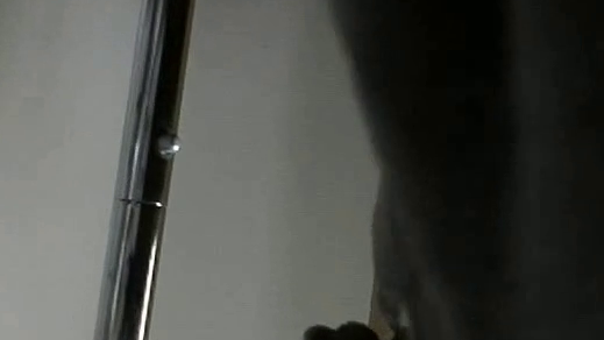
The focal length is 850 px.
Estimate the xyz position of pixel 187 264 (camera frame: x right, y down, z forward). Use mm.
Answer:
(-252, 212, 1886)

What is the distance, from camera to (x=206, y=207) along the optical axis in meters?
1.895

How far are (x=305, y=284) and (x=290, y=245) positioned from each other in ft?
0.301

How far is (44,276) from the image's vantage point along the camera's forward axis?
1773 millimetres

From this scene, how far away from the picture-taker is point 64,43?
5.845 ft

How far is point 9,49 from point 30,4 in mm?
101

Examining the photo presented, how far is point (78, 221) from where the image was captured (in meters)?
1.844

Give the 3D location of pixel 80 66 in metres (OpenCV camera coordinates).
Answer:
(-0.460, -0.211, 1.820)

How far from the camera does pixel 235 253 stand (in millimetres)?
1855

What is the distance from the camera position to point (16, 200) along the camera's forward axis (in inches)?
67.51

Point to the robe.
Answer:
(584, 177)

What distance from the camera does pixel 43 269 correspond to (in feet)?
5.816

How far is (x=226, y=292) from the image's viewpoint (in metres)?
1.846
